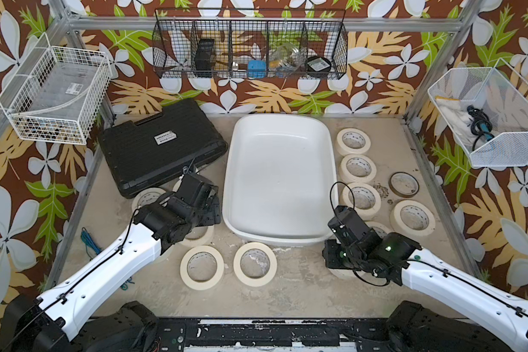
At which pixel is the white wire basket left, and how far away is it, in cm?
(58, 94), 80.2 cm
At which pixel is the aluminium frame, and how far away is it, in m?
(84, 150), 1.102 m
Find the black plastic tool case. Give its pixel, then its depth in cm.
(180, 139), 106.8 cm
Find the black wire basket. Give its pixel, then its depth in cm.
(199, 43), 99.5 cm
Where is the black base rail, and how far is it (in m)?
(180, 335), 0.755 m
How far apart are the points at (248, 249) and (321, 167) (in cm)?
38.8
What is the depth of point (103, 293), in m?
0.462
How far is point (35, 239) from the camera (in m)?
0.830
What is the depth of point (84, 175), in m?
1.100
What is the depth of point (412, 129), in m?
1.256
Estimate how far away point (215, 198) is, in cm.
75.4
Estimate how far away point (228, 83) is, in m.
1.165
